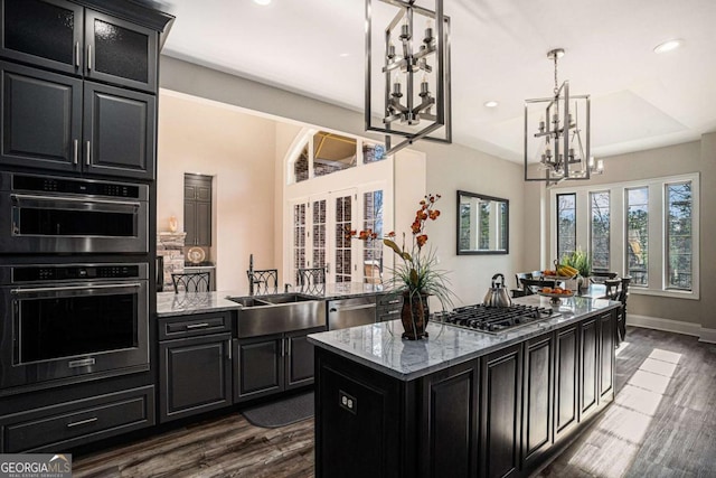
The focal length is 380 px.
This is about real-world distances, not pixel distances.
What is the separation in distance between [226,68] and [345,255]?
388cm

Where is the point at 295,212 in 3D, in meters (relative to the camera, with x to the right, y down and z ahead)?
(-1.32, -0.57, 8.12)

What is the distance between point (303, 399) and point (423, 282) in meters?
2.06

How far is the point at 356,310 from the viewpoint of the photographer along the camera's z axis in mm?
3934

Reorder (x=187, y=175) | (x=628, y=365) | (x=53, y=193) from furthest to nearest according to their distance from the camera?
(x=187, y=175) > (x=628, y=365) > (x=53, y=193)

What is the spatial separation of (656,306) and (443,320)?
5.81 meters

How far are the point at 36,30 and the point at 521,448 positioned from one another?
3.73 metres

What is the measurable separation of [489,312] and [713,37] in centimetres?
280

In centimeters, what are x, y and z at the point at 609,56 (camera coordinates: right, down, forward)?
(215, -156, 329)

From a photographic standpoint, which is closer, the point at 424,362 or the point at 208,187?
the point at 424,362

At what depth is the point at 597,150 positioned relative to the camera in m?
6.41

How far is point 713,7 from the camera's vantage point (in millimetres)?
2570

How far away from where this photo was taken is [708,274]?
5.41 m

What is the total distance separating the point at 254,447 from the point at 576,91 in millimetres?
4576

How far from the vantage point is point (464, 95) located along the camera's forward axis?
4.26m

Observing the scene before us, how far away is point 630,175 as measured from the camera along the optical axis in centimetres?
644

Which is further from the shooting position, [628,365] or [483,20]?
[628,365]

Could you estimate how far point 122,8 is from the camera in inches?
99.4

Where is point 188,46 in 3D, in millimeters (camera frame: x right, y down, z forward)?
(-1390, -1578, 3143)

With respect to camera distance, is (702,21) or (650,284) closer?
(702,21)

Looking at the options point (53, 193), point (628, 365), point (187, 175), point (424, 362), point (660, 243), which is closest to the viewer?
point (424, 362)

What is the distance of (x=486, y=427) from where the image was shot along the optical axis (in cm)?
191

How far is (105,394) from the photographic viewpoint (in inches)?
99.7
